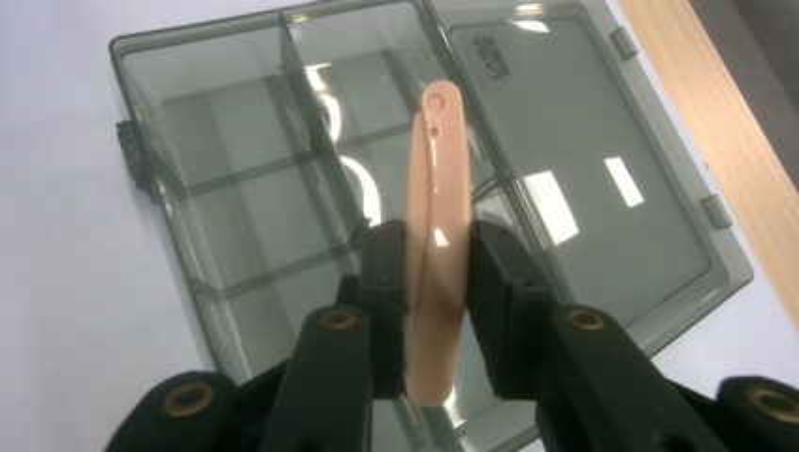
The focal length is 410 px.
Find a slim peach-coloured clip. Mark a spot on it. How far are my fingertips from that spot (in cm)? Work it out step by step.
Where the fingertips would meet: at (431, 249), depth: about 11.2 cm
Slim peach-coloured clip: at (440, 177), depth: about 8.5 cm
Ahead = object depth - fingertip depth = 8.5 - 11.2 = -2.7 cm
Right of the fingertips: about 0.0 cm
Down from the fingertips: about -1.7 cm
Total distance = sqrt(ahead^2 + right^2 + down^2) = sqrt((-2.7)^2 + 0.0^2 + (-1.7)^2) = 3.2 cm
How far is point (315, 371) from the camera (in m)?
0.055
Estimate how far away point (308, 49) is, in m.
0.196
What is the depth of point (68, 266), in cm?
16.3
